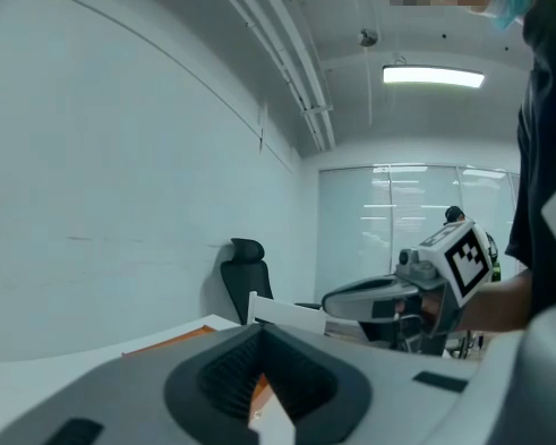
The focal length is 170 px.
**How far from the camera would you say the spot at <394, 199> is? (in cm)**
222.7 cm.

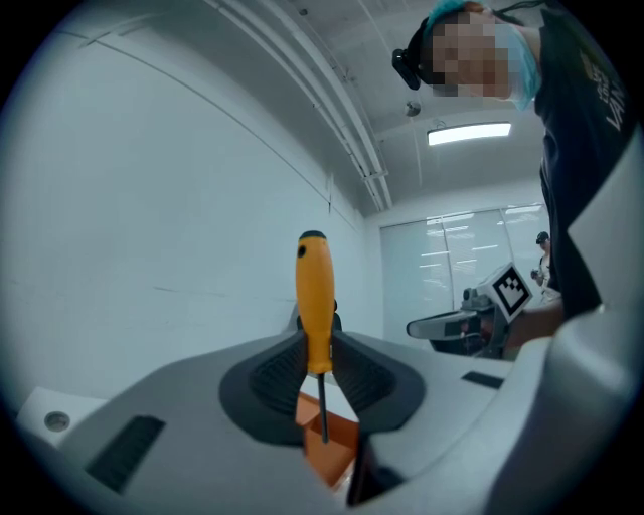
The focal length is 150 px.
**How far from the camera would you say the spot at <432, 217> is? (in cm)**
214.8 cm.

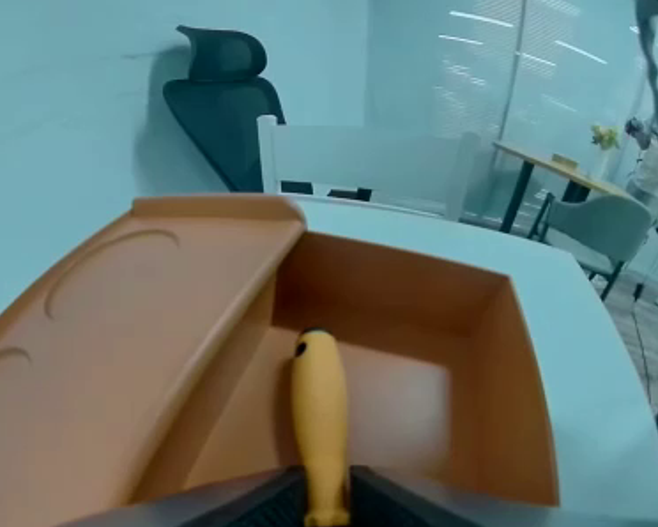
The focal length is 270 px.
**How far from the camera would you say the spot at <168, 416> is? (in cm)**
6.4 cm.

